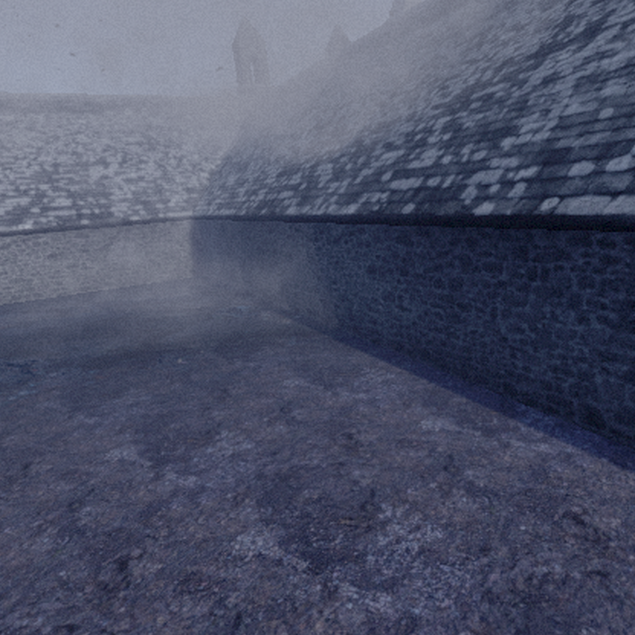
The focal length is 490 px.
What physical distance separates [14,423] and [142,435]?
2796mm

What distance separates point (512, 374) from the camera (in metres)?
7.54

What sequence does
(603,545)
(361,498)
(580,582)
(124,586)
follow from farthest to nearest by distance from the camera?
(361,498)
(124,586)
(603,545)
(580,582)

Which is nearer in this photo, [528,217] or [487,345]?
[528,217]

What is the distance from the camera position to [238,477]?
635 centimetres

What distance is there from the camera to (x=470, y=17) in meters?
14.0

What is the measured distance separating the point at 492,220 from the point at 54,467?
7.29m

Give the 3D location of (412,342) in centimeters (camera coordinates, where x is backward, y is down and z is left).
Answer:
(-1000, 55, -201)

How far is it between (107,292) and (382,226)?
1692 centimetres

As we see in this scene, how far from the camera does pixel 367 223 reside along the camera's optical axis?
34.4 ft

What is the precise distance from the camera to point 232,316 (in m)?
15.9

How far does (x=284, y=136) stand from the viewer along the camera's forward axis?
20589 mm

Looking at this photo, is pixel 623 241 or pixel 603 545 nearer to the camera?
pixel 603 545

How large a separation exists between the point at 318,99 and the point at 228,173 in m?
6.19

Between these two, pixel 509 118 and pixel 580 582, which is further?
pixel 509 118

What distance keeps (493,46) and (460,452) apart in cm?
949

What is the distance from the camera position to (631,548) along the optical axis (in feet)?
13.5

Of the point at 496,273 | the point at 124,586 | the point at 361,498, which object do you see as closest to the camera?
the point at 124,586

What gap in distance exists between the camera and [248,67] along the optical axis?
31.7 m

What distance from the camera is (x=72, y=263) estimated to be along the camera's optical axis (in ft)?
77.5

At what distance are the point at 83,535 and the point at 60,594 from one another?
93cm

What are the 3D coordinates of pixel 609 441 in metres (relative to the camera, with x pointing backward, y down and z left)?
(-5.99, 1.66, -3.92)

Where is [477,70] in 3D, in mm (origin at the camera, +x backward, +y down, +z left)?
(-11094, -5285, -3532)
